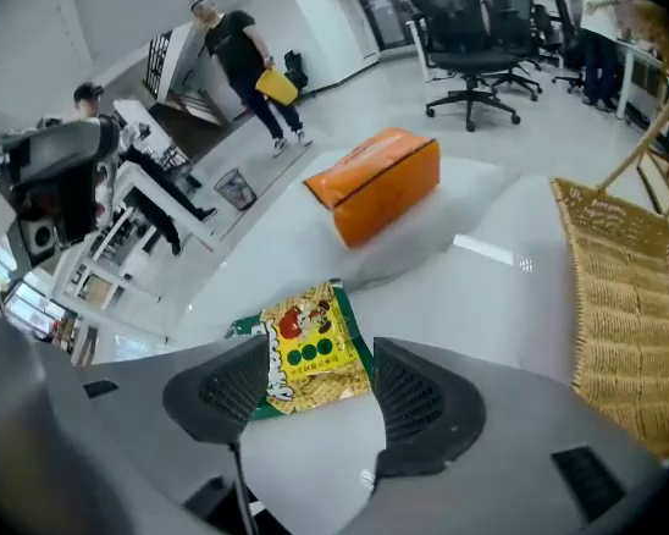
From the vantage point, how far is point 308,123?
186.1 centimetres

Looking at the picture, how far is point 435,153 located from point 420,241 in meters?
0.105

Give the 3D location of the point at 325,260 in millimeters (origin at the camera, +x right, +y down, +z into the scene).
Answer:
(-11, -8, 229)

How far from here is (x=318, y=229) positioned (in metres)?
0.260

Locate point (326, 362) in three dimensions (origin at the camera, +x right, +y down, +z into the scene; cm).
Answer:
(-0.6, 8.3, 15.6)

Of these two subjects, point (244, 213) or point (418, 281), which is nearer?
point (418, 281)

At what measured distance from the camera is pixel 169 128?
99.07 inches

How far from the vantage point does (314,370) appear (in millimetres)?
156

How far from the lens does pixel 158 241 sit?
1.981m

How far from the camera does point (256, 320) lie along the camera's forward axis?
202 mm

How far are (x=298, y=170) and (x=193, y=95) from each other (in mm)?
4872

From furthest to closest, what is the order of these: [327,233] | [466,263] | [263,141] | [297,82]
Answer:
[297,82] > [263,141] > [327,233] > [466,263]

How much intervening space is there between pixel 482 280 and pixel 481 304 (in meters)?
0.024

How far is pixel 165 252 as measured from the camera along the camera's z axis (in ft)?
5.412

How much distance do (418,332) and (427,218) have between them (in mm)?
133

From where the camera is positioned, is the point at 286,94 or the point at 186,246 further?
the point at 186,246

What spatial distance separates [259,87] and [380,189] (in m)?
1.624

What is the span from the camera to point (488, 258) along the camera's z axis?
0.160 meters

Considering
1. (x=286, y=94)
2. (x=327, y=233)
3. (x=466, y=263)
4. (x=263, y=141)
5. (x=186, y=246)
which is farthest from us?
(x=263, y=141)

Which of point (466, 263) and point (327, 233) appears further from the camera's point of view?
point (327, 233)

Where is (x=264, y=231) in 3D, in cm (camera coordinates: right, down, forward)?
(-12.1, -6.1, 30.1)

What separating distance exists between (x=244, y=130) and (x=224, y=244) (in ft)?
9.893

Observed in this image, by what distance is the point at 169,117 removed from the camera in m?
2.424
